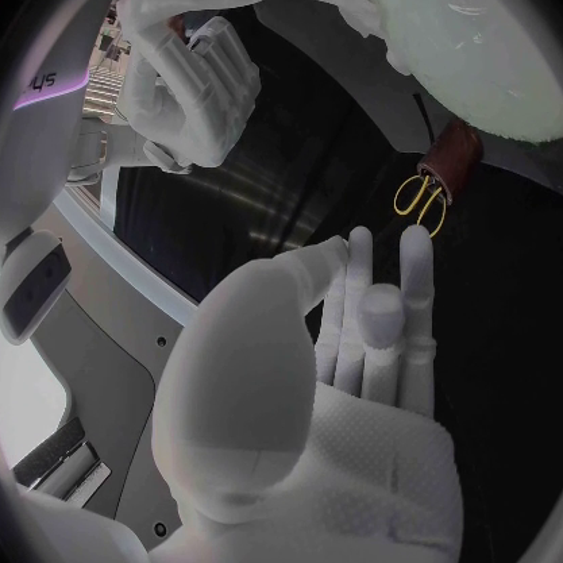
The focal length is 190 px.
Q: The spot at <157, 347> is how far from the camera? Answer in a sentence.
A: The spot at <157, 347> is at a depth of 43.6 inches.
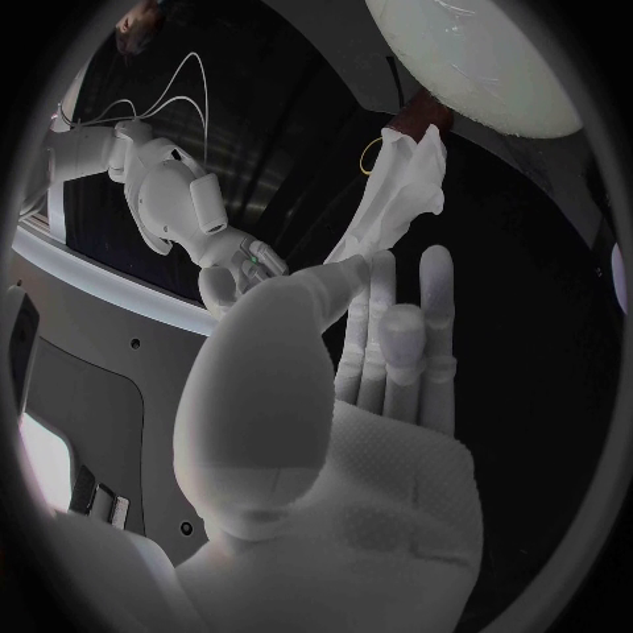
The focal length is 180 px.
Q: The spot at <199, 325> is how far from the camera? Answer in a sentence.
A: The spot at <199, 325> is at a depth of 49.8 inches.
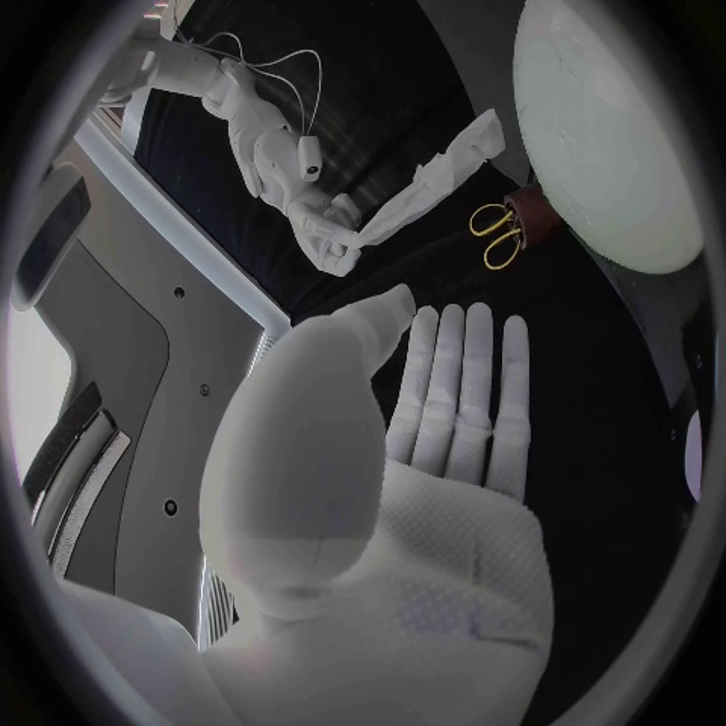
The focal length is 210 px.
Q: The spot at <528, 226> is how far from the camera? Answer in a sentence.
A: The spot at <528, 226> is at a depth of 9.2 inches.
